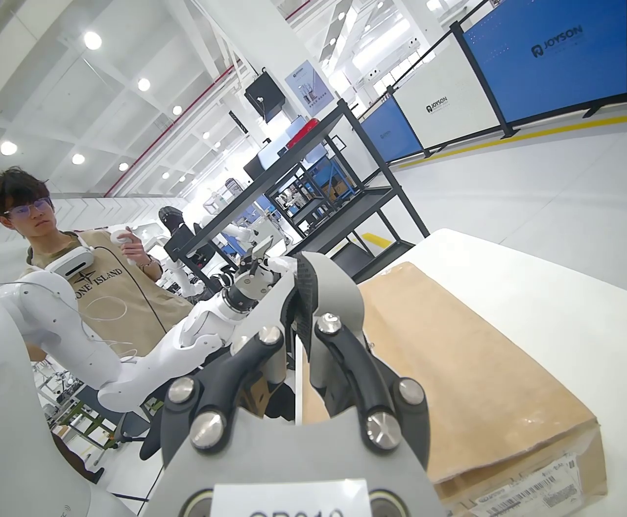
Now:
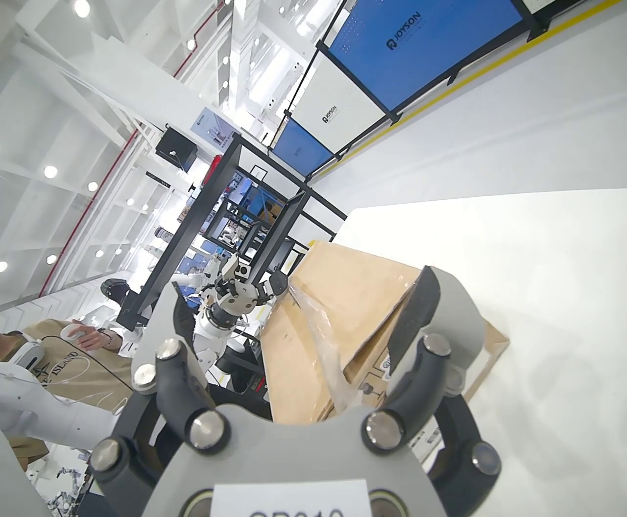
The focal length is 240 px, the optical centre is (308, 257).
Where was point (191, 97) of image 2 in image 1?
[295, 46]
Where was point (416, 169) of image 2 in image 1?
[515, 199]
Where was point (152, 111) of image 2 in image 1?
[254, 50]
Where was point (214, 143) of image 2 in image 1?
[303, 100]
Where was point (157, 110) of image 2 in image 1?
[260, 51]
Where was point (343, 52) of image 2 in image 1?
[478, 41]
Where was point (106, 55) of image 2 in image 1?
out of view
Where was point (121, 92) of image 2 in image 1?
[230, 24]
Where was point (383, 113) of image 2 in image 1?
[497, 122]
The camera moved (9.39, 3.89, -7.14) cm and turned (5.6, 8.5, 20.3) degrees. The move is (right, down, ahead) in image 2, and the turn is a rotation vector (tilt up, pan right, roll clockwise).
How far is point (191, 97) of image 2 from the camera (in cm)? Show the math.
In image 1: (295, 46)
Lens distortion: too large to triangulate
Depth ≈ 343.7 cm
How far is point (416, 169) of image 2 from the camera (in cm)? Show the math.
In image 1: (515, 199)
Lens distortion: too large to triangulate
Depth ≈ 166.1 cm
